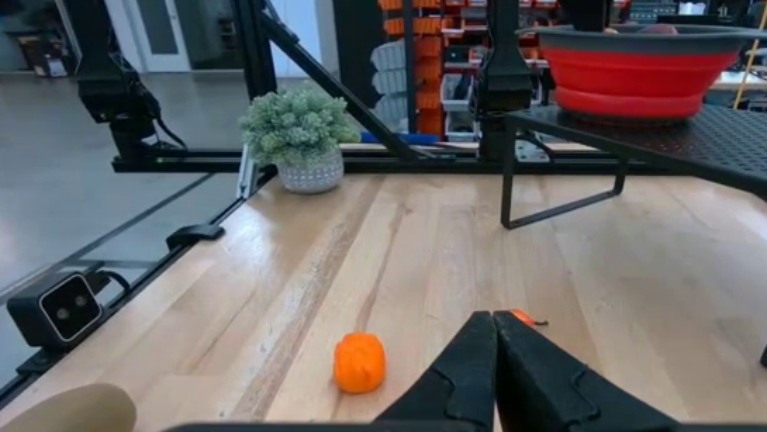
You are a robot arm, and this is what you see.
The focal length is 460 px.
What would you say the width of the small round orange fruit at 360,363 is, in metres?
Just about 0.035 metres.

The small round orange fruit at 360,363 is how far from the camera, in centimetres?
Around 31.0 centimetres.

